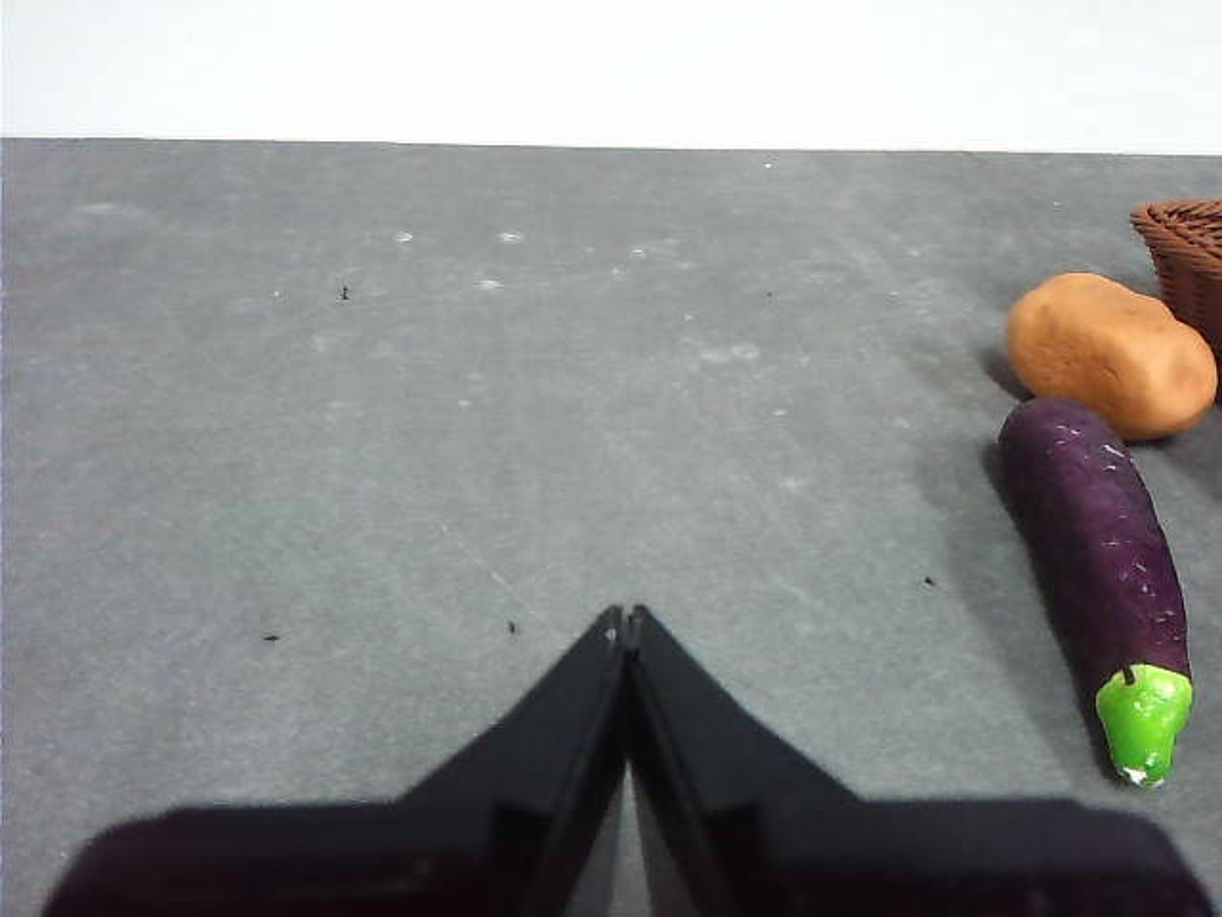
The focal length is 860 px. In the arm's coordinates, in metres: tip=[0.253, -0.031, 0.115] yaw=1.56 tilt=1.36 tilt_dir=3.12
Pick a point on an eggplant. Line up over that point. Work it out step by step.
Eggplant: pixel (1072, 482)
Going straight down, the gripper lands: below the picture
Gap right in the picture ≈ 0.158 m
Gap up in the picture ≈ 0.152 m
Picture right, in the arm's axes = (cos(yaw), sin(yaw)) = (cos(1.56), sin(1.56)) = (0.011, 1.000)
Picture up, in the arm's axes = (-sin(yaw), cos(yaw)) = (-1.000, 0.011)
Move = gap right × picture right + gap up × picture up = 0.158 × (0.011, 1.000) + 0.152 × (-1.000, 0.011) = (-0.150, 0.160) m
Target = tip + move = (0.253, -0.031) + (-0.150, 0.160) = (0.103, 0.129) m
Length of the move = √((-0.150)² + 0.160²) = 0.219 m
Already lined up (within 0.02 m)? 0.219 ≥ 0.02, so no
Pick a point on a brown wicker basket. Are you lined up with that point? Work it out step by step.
Brown wicker basket: pixel (1180, 230)
Going straight down, the gripper lands: below the picture
Gap right in the picture ≈ 0.285 m
Gap up in the picture ≈ 0.341 m
Picture right, in the arm's axes = (cos(yaw), sin(yaw)) = (cos(1.56), sin(1.56)) = (0.011, 1.000)
Picture up, in the arm's axes = (-sin(yaw), cos(yaw)) = (-1.000, 0.011)
Move = gap right × picture right + gap up × picture up = 0.285 × (0.011, 1.000) + 0.341 × (-1.000, 0.011) = (-0.338, 0.289) m
Target = tip + move = (0.253, -0.031) + (-0.338, 0.289) = (-0.085, 0.258) m
Length of the move = √((-0.338)² + 0.289²) = 0.445 m
Lined up (within 0.02 m)? 0.445 ≥ 0.02, so no
